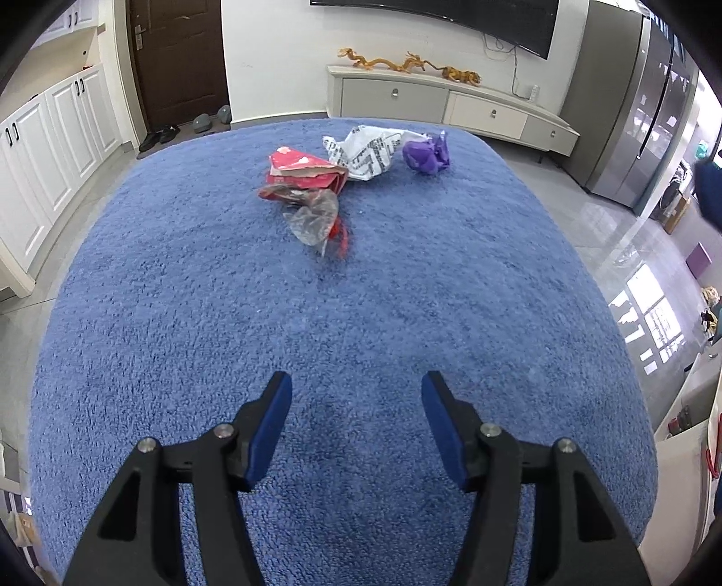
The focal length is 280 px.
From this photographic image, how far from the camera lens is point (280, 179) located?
0.724 feet

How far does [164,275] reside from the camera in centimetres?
18.7

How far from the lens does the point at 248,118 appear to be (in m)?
1.359

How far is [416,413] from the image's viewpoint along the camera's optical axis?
145mm

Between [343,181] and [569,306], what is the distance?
0.237m

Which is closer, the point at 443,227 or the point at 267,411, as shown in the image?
the point at 267,411

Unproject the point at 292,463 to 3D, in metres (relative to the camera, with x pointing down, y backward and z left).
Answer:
(0.084, -0.125, 0.034)

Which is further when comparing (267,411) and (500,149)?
(500,149)

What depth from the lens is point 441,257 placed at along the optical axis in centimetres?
21.3

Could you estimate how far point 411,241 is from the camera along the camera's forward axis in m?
0.220

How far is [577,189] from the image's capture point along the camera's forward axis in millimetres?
1415

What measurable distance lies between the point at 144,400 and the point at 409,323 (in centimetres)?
18.5

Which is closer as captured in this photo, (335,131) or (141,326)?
(141,326)

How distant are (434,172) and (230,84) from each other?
65.81 inches

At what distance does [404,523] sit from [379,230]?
0.689 ft

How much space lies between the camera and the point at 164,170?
285 mm

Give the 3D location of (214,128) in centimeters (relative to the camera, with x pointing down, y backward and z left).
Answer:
(-124.2, -146.9, 101.2)

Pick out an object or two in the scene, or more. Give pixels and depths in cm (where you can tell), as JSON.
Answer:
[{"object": "purple crumpled wrapper", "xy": [427, 153], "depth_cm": 23.9}, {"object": "white printed bag", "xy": [365, 150], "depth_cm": 24.7}, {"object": "blue rug", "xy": [180, 293], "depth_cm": 17.9}, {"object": "red crumpled wrapper", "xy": [302, 173], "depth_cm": 21.7}, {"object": "white TV cabinet", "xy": [451, 105], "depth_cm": 119.9}, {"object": "grey fridge", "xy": [640, 126]}]
